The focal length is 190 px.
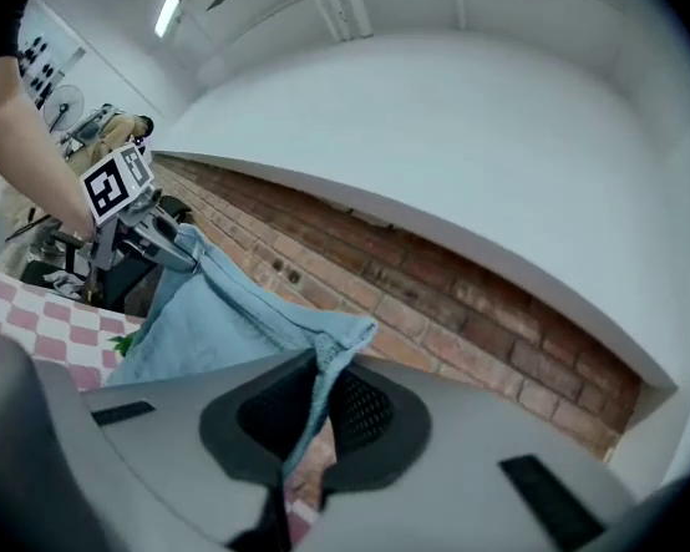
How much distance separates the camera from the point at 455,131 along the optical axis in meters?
0.341

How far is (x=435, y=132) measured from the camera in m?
0.353

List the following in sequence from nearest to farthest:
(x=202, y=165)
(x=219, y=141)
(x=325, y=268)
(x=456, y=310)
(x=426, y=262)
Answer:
(x=456, y=310) < (x=426, y=262) < (x=325, y=268) < (x=219, y=141) < (x=202, y=165)

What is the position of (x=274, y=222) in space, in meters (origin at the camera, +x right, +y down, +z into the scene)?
(-0.233, -0.177, 0.579)

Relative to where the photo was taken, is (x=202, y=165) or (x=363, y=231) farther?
(x=202, y=165)

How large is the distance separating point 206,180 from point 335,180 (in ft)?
3.243

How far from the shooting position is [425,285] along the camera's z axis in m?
0.407

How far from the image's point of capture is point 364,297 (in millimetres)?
436

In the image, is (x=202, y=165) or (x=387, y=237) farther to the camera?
(x=202, y=165)

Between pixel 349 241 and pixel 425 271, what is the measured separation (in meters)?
0.202

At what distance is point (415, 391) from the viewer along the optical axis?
0.227ft

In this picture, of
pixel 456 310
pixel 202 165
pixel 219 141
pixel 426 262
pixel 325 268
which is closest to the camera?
pixel 456 310

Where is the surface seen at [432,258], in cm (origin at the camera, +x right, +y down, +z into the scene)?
(20.4, -3.8, 41.9)

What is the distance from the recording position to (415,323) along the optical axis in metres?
0.392

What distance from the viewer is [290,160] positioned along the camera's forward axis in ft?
1.478

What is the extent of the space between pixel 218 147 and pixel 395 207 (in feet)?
2.977

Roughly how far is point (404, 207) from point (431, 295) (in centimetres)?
19.8

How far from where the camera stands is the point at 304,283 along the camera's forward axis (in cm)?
48.5

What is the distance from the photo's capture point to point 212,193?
77.3cm

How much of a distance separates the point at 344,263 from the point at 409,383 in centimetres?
40.6

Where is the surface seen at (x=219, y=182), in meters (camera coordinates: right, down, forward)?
(-0.649, -0.485, 0.781)

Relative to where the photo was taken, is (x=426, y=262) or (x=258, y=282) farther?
(x=258, y=282)

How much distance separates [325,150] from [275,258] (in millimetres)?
338
